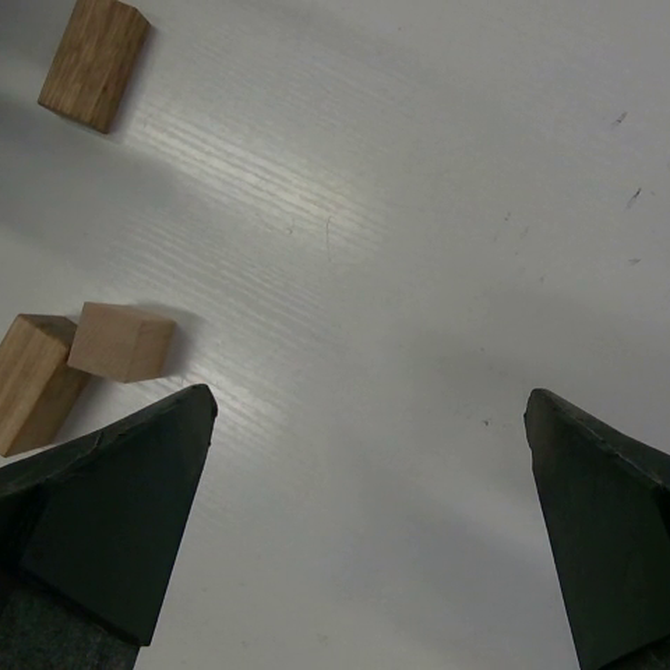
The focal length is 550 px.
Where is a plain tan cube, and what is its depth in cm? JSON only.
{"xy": [122, 341], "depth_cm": 24.0}
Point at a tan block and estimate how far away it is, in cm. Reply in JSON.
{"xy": [106, 31], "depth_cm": 25.4}
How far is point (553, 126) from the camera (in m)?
0.25
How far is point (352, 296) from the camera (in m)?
0.26
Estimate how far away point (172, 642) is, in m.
0.27
